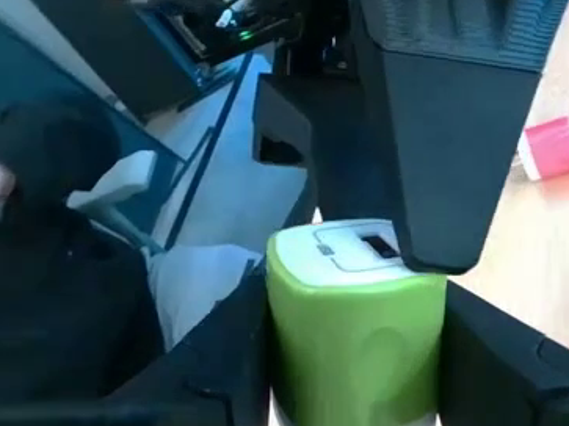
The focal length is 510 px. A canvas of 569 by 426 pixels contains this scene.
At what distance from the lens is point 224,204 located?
2154 mm

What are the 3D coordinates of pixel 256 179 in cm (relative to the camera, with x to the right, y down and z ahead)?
(-11.3, -13.9, 211.0)

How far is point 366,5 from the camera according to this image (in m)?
0.087

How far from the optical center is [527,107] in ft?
0.279

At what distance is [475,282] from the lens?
326 mm

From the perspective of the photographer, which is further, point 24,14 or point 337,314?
point 24,14

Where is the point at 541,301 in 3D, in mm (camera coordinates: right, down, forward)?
(153, 53, 294)

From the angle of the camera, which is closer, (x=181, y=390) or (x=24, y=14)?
(x=181, y=390)

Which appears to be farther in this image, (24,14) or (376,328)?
(24,14)

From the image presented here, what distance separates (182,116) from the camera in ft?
9.773

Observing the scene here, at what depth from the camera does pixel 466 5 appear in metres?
0.086

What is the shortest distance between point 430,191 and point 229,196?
2.093 m

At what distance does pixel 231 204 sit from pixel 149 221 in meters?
0.502

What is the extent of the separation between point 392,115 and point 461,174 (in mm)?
15

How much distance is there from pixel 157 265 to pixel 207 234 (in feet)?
3.605

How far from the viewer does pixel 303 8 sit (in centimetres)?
14.0

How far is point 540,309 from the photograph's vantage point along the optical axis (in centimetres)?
29.1
